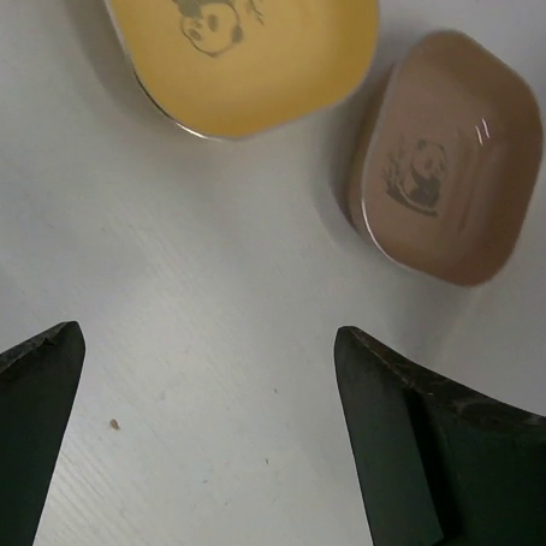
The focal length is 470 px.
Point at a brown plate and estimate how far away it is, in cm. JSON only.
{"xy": [449, 158], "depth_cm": 32.9}
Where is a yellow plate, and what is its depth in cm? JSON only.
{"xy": [244, 51], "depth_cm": 25.9}
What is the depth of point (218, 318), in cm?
27.6
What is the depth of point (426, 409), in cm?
8.2
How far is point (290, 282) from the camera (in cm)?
29.3
